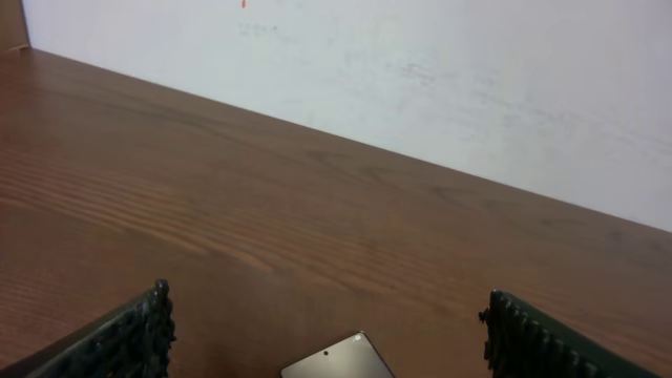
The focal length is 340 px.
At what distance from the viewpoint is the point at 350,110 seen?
594 mm

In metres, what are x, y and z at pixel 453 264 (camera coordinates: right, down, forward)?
(0.133, 0.088, 0.399)

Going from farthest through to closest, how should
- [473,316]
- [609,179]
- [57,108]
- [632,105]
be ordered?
[609,179] > [632,105] > [57,108] > [473,316]

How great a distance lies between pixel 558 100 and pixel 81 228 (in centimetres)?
68.0

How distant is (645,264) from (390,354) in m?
0.515

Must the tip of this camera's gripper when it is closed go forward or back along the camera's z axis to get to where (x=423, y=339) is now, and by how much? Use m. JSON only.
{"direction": "forward", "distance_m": 0.203}

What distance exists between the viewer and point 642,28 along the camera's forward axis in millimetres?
513

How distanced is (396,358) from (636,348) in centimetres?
29.1

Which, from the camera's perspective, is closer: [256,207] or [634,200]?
[256,207]

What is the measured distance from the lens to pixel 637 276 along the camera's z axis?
1.630 ft

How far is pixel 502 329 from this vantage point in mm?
86

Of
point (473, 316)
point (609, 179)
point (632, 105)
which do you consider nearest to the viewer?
point (473, 316)

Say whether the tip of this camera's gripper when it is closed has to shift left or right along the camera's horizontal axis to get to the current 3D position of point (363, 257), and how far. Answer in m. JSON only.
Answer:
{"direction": "right", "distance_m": 0.027}

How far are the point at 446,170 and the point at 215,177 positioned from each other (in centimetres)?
40.8

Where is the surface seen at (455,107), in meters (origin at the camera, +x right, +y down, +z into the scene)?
(0.198, -0.139, 0.582)

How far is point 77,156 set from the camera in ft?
1.222

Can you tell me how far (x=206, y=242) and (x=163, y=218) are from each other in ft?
0.169

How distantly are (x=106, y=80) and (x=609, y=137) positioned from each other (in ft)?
2.829

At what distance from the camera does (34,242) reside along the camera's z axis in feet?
0.895

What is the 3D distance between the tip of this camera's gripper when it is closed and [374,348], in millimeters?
196

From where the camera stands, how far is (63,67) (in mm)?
543

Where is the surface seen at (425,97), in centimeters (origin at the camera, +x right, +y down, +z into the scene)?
(14.6, -15.5, 57.6)

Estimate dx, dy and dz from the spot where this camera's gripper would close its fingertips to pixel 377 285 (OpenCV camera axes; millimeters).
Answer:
(39, 61, 243)

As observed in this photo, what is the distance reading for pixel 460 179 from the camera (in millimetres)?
611

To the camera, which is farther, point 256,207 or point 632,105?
point 632,105

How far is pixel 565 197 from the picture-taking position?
26.09 inches
